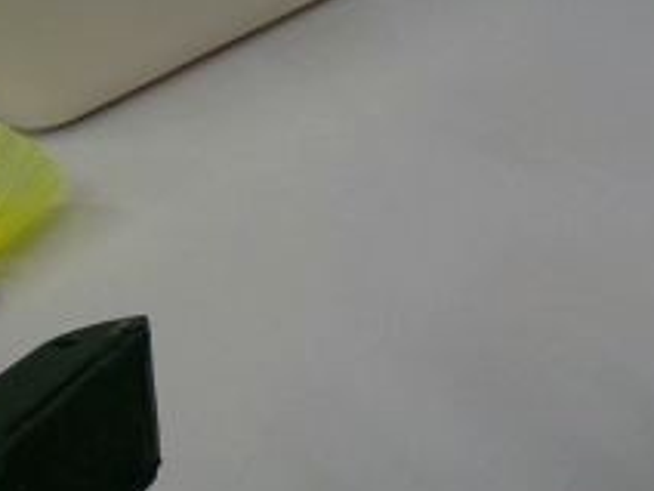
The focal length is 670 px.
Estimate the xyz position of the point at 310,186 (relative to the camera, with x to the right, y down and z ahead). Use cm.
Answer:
(-0.6, -2.5, 29.4)

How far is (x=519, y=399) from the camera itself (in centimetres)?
18.7

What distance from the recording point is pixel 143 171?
0.335 metres

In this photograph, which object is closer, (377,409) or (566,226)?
(377,409)

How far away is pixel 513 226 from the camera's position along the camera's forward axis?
9.57 inches

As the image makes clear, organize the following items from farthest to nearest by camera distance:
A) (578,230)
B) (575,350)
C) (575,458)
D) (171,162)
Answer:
(171,162) → (578,230) → (575,350) → (575,458)

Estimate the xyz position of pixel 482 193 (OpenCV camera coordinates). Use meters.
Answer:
(0.062, -0.021, 0.262)

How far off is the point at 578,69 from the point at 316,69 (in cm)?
14.0

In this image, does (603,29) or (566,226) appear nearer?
(566,226)

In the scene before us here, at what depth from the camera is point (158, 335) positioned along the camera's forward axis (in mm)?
246

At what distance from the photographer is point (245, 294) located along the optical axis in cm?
25.1

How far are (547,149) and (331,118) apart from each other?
4.28 inches

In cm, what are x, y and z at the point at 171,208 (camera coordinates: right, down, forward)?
(-6.6, -1.6, 30.6)

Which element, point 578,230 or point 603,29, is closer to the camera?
point 578,230

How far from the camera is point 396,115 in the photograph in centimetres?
32.2

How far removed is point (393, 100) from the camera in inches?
13.14

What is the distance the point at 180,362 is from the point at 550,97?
20.0 centimetres

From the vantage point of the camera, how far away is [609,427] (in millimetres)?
172

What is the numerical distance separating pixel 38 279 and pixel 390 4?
261 mm

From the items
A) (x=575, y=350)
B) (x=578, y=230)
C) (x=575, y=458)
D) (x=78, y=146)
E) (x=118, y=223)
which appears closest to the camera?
(x=575, y=458)

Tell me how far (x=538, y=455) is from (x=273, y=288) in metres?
0.116

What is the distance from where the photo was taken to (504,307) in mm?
215

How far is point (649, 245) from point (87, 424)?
0.203 metres
